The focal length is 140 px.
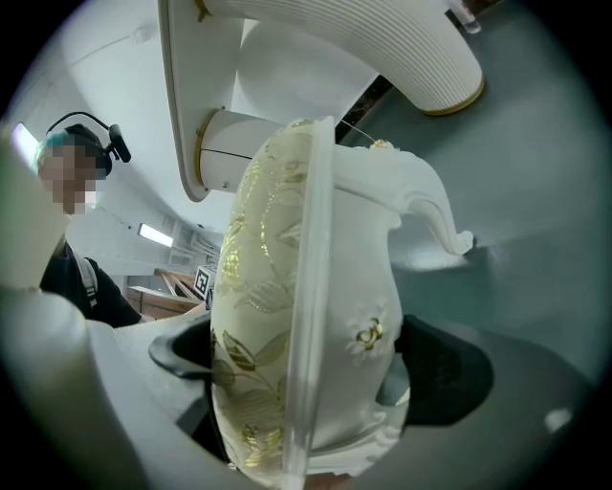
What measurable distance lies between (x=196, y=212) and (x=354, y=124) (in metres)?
2.896

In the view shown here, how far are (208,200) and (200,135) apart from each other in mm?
1800

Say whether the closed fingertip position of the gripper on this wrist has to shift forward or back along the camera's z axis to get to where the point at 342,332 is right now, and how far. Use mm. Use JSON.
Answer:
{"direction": "back", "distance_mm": 42}

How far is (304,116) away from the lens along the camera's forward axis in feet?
2.359

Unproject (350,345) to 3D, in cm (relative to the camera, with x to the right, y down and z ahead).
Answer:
(2.3, 5.2, 6.4)

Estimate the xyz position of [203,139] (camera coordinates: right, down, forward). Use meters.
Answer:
(-0.404, -0.410, 0.419)

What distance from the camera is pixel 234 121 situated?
452 mm

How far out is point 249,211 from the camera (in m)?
0.074

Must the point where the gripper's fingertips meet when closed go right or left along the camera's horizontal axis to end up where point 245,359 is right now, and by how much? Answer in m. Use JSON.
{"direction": "left", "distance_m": 0.021}

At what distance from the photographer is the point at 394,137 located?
0.472 metres

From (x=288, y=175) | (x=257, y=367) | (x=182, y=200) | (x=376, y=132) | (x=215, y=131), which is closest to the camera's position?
(x=257, y=367)

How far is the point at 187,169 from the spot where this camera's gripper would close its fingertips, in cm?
65.0

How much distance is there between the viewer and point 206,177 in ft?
1.718

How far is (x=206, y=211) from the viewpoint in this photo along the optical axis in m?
2.232

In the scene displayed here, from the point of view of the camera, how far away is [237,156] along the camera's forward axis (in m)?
0.491

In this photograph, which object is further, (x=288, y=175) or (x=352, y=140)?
(x=352, y=140)

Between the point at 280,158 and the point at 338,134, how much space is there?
3.446ft

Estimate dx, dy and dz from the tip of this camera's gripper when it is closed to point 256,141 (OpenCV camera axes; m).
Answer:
(-0.193, -0.466, 0.385)

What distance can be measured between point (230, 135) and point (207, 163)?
14.5 centimetres

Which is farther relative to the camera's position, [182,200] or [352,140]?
[182,200]

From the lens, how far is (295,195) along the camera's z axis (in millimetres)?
67

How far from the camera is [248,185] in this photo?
0.077 metres

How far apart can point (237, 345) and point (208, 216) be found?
3.112 meters

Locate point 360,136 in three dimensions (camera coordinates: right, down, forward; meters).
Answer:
(0.313, -0.620, 0.691)

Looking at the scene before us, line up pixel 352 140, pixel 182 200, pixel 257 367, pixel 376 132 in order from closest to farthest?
pixel 257 367 < pixel 376 132 < pixel 352 140 < pixel 182 200

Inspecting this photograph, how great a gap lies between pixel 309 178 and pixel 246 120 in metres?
0.683
